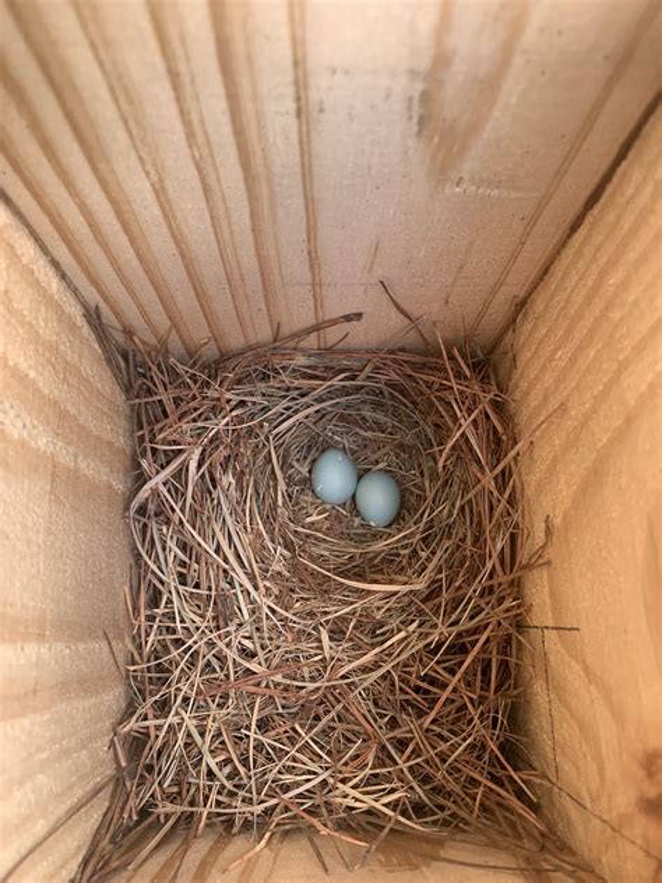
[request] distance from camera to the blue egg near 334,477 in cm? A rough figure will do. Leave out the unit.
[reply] 42
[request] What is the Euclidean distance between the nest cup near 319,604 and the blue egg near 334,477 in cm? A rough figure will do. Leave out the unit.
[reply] 5
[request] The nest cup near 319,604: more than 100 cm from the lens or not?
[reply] no
